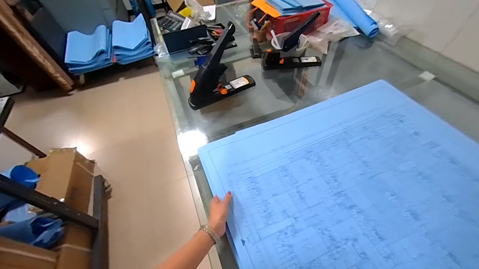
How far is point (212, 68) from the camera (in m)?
0.832
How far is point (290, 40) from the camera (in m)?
0.995
